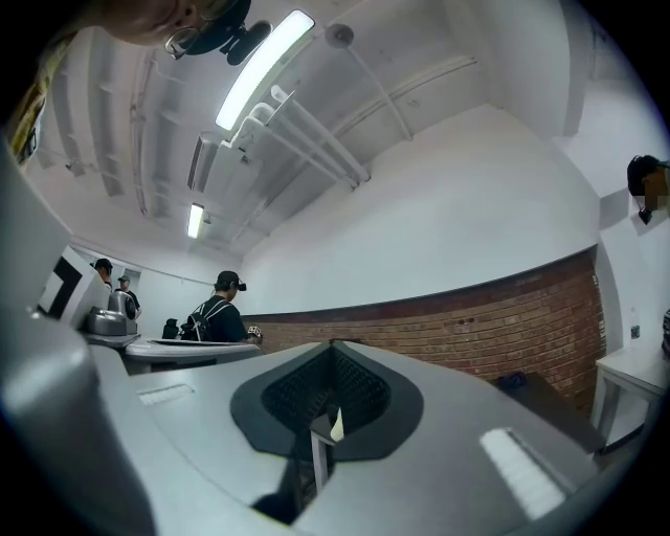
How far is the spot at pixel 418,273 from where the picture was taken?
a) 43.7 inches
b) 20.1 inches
a
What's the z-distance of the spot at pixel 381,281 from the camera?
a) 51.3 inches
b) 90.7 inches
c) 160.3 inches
a
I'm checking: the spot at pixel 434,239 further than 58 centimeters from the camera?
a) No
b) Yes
b
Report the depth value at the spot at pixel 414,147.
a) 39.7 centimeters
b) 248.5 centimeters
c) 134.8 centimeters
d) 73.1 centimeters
c
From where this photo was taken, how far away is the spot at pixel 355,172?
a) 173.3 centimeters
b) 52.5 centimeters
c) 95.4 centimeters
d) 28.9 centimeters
a
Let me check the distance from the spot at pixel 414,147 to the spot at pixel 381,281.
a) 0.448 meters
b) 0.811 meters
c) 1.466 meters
c
